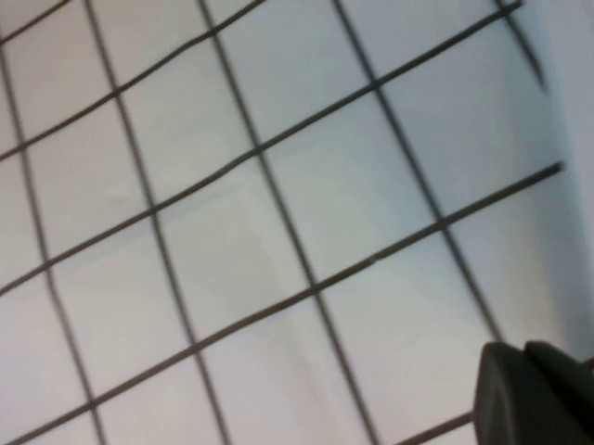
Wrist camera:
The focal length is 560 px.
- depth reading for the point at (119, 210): 21 cm
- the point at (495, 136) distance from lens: 16 cm
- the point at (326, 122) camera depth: 19 cm
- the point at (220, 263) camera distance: 20 cm
